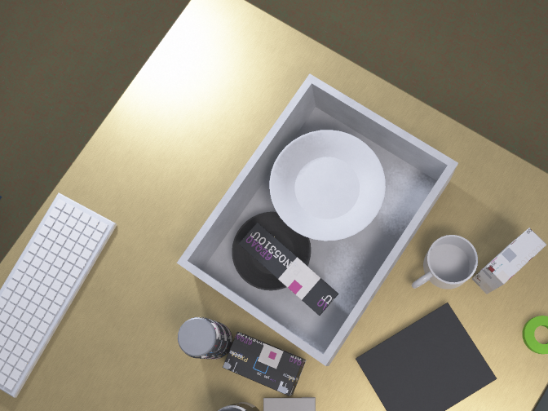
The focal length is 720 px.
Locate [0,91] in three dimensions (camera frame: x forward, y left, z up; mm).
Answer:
(2422, 908, 378)

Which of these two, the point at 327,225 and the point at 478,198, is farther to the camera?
the point at 478,198

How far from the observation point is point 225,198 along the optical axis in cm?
123.0

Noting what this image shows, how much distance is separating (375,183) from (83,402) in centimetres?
64.9

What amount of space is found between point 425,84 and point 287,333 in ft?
4.33

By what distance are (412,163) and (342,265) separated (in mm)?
225

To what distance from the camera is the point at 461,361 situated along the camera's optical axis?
1.22 metres

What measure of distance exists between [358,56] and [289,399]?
135.9 centimetres

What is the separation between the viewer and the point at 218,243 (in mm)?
1324

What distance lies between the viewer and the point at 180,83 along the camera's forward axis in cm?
141.7

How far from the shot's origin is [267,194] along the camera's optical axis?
1344 mm

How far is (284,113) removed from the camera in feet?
4.11

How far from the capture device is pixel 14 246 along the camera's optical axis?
1383 millimetres

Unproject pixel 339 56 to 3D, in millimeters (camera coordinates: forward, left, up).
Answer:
(1391, -127, 287)

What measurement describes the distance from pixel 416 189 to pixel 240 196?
321 mm

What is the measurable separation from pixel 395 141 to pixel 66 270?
645 millimetres

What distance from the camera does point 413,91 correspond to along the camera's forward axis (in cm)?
225.7

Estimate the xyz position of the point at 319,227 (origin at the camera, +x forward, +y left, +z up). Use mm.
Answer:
(1218, -77, -36)

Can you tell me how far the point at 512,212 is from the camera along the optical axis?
1288mm
